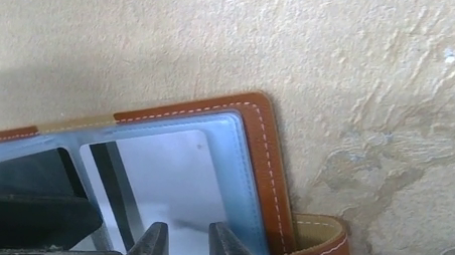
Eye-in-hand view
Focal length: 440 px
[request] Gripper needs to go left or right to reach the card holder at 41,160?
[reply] left
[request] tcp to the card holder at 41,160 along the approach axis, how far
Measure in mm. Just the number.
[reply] 38
